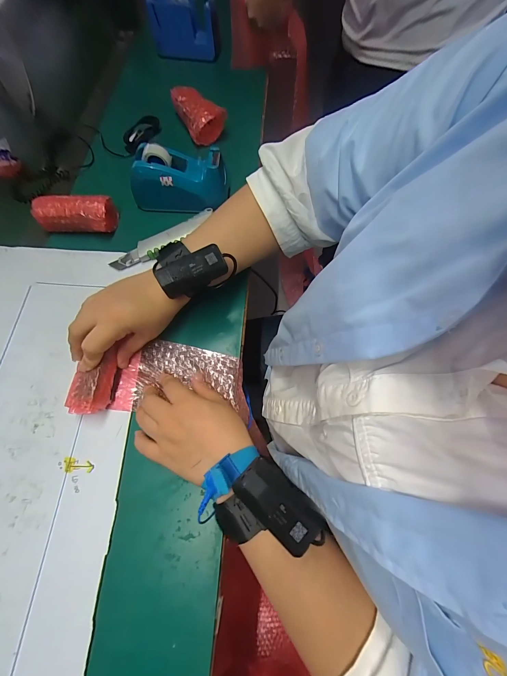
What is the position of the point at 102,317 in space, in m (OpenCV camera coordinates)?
(-0.153, -0.021, 0.273)

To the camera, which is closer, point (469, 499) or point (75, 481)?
point (469, 499)

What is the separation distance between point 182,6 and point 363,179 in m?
0.63

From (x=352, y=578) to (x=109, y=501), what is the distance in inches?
9.50

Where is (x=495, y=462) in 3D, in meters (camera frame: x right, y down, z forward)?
(0.113, 0.058, 0.126)

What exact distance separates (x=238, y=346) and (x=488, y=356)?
0.25m

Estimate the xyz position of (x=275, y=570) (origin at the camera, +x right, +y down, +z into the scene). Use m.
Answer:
(0.019, 0.194, 0.225)

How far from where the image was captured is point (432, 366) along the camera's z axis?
0.529 feet

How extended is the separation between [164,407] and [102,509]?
0.417ft

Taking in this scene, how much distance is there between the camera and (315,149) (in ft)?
0.88

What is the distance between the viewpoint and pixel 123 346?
1.021ft

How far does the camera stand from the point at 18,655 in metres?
0.24

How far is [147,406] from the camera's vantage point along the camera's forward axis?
10.96 inches

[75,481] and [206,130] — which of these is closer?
[75,481]

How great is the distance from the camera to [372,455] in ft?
0.52

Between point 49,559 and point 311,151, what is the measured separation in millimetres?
482

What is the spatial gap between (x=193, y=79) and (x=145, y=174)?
0.45 metres

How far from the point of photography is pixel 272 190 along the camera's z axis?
0.29 meters

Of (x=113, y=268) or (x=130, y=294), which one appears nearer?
(x=130, y=294)

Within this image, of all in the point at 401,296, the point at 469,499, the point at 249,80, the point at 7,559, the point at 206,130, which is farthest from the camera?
the point at 249,80

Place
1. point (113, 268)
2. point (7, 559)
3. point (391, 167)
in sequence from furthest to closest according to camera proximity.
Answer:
point (113, 268) → point (7, 559) → point (391, 167)

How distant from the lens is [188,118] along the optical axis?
463mm

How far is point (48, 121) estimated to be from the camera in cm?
53.9
